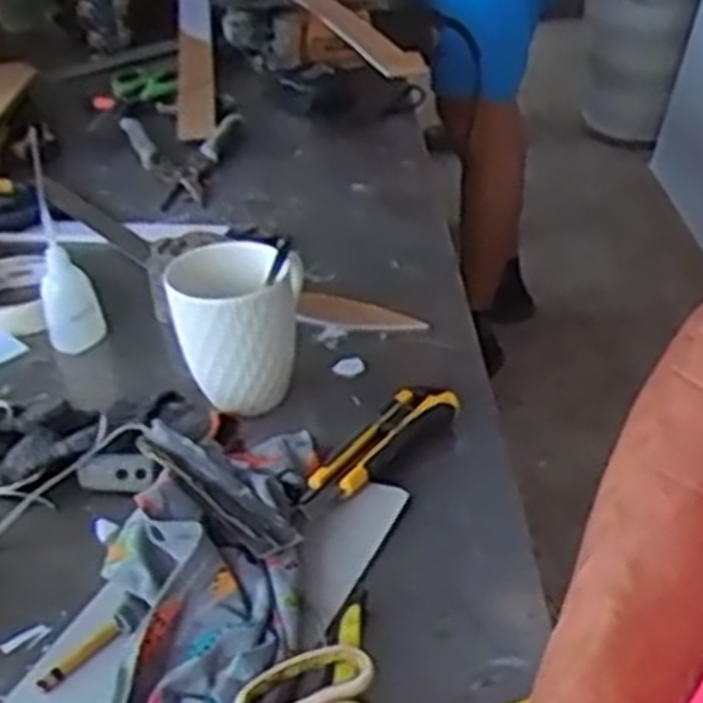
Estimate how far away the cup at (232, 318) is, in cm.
75.3
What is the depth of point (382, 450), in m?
0.708
